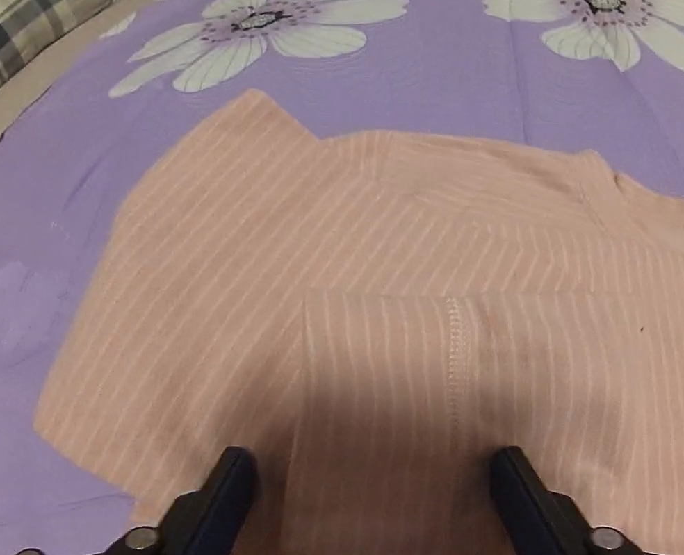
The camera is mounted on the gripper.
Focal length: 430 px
Operator: Give the pixel coordinates of a purple flowered sheet. Write "absent" for anything that's not in the picture.
Robot: <28, 257>
